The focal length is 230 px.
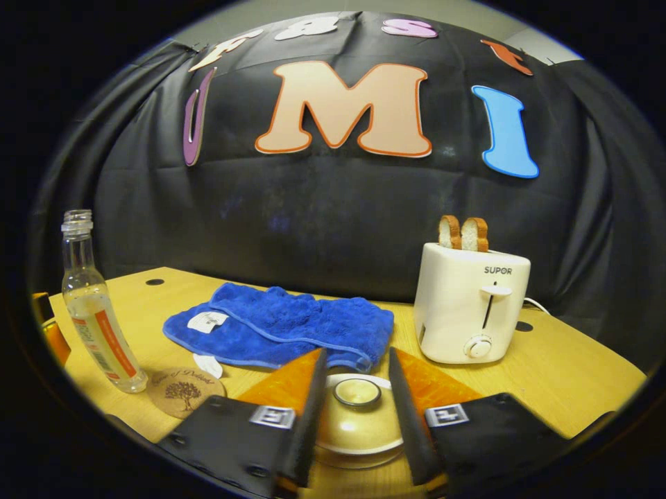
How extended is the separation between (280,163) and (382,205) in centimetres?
24.8

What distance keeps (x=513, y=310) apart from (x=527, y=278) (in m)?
0.05

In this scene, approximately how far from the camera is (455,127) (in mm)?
368

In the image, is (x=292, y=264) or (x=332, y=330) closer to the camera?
(x=332, y=330)

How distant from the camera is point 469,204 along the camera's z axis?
397 mm

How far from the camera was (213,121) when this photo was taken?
447 mm

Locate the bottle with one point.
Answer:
(98, 312)

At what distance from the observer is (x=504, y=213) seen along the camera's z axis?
376 mm

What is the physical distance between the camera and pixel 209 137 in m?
0.46

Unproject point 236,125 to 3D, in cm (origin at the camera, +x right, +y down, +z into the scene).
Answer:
(-25.5, -35.5, 44.0)

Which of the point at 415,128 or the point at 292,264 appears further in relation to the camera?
the point at 292,264

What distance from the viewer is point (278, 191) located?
46.7 cm

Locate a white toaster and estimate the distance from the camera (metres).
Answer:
(474, 304), 0.212 metres

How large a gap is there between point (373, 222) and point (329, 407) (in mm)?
395

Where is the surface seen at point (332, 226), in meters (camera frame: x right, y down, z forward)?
(-0.001, -0.056, 0.465)

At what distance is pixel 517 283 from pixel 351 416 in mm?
240

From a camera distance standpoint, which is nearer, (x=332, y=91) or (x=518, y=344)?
(x=518, y=344)

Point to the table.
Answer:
(575, 374)

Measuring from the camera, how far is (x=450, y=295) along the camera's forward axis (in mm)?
230

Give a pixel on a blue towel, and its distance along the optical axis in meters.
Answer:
(283,326), 0.300 meters

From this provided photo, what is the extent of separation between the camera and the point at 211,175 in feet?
1.59
